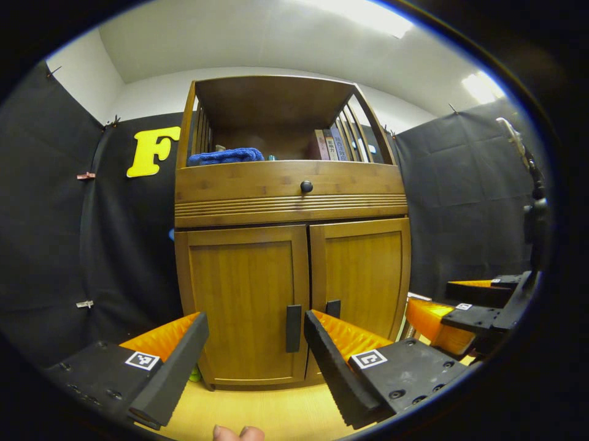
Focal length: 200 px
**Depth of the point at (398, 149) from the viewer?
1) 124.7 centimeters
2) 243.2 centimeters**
1) 124.7 centimeters

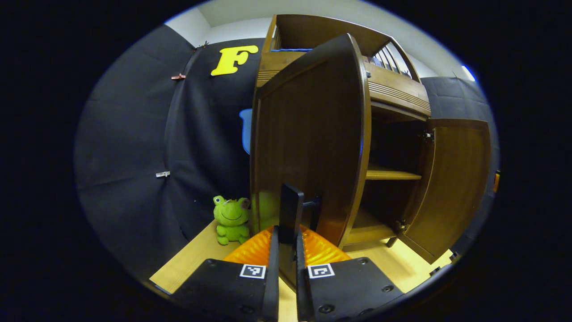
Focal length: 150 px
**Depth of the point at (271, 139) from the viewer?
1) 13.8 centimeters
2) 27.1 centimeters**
2) 27.1 centimeters

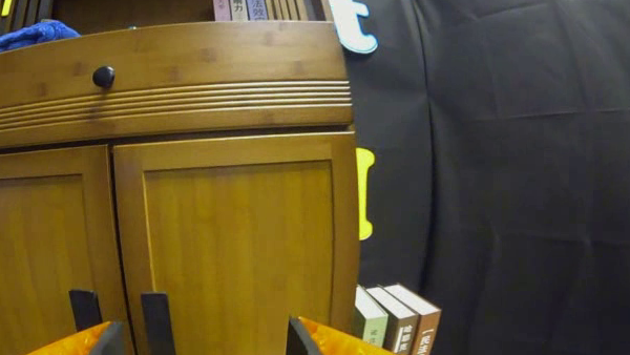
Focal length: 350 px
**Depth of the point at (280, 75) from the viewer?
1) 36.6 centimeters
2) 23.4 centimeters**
1) 36.6 centimeters

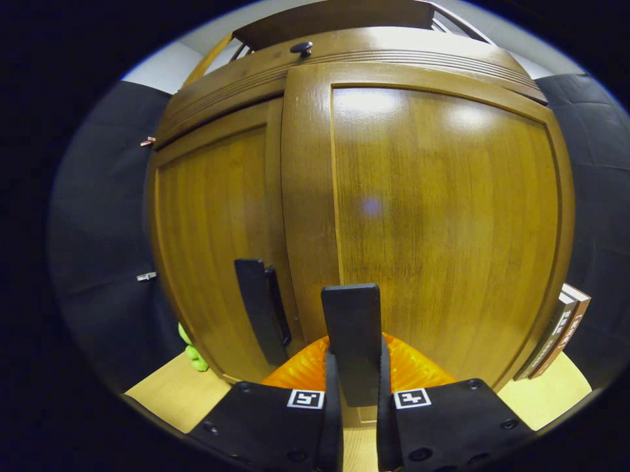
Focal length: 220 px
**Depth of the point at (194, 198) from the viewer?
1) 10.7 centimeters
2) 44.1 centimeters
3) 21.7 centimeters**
3) 21.7 centimeters

